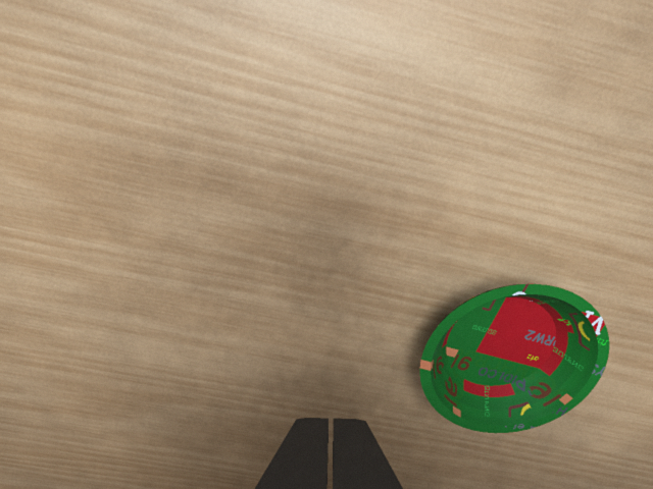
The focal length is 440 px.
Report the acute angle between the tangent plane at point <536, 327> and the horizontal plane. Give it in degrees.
0

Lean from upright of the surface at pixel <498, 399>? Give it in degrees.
37

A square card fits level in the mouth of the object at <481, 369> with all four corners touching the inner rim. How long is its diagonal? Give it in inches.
1.9

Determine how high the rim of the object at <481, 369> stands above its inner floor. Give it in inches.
0.4

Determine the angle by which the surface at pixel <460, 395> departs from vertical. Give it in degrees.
36

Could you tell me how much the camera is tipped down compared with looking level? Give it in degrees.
65

